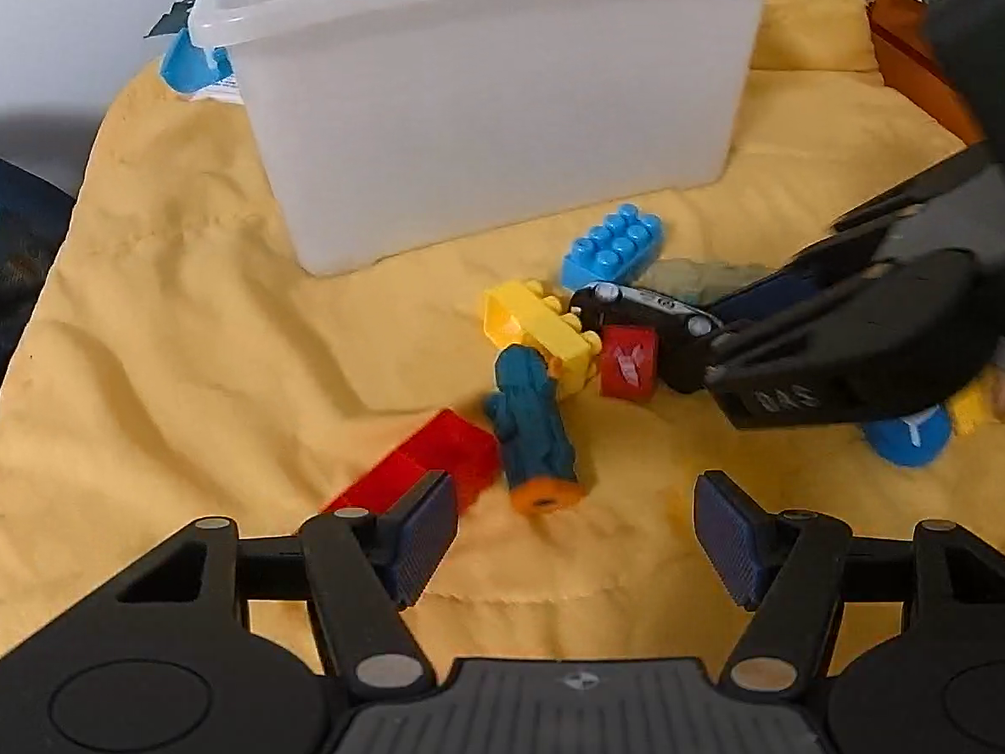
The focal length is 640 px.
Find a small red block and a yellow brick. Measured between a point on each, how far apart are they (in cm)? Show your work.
Small red block: pixel (626, 362), depth: about 23.7 cm
Yellow brick: pixel (538, 323), depth: about 24.1 cm
Offset across the image: about 3.6 cm
Depth offset = 24.1 - 23.7 = 0.4 cm
Straight-line distance = sqrt(offset across the image^2 + depth offset^2) = sqrt(3.6^2 + 0.4^2) = 3.6 cm
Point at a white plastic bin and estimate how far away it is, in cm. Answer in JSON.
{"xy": [490, 76], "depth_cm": 24.5}
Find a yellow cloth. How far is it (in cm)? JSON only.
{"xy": [235, 350], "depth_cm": 23.7}
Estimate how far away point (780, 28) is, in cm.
41.9
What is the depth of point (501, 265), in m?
0.290
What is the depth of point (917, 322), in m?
0.129
